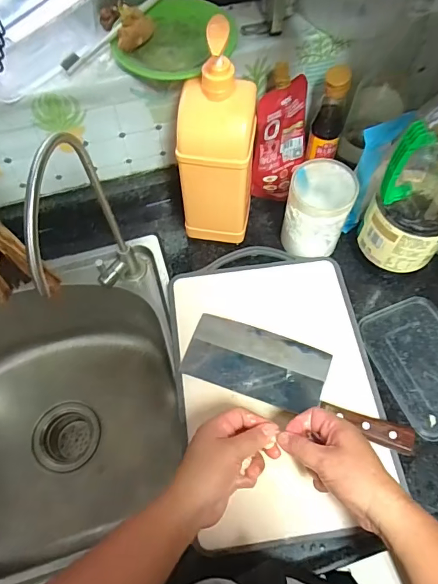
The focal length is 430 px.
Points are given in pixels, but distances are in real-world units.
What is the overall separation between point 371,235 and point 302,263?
0.321 ft

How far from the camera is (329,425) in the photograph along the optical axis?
0.41m

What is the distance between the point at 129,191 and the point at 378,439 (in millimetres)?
469

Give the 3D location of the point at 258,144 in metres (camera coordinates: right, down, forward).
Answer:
(0.053, -0.199, 0.580)

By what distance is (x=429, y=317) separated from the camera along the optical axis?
1.890 feet

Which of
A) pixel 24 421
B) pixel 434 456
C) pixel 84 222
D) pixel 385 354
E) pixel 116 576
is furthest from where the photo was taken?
pixel 24 421

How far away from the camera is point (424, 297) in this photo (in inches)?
23.30

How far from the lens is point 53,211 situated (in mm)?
609

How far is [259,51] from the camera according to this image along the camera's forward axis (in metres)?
0.53

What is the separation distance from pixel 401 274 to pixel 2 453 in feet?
2.23

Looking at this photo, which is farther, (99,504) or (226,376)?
(99,504)

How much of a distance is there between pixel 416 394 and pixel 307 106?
41.7 centimetres

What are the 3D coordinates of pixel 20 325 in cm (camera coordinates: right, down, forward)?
(-36.3, 6.1, 78.4)

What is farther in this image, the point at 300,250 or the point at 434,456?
the point at 300,250

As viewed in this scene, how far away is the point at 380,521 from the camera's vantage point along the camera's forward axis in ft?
1.16

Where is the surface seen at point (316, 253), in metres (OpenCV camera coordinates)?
(0.138, -0.055, 0.604)

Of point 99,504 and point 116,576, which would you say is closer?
point 116,576

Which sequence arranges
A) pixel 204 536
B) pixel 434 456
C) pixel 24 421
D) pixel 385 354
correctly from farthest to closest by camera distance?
pixel 24 421, pixel 385 354, pixel 434 456, pixel 204 536

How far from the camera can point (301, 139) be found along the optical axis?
2.005ft

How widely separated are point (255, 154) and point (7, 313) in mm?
516

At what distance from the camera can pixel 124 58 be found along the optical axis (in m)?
0.49

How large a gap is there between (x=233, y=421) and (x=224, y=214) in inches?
10.63

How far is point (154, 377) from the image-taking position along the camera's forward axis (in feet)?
2.44
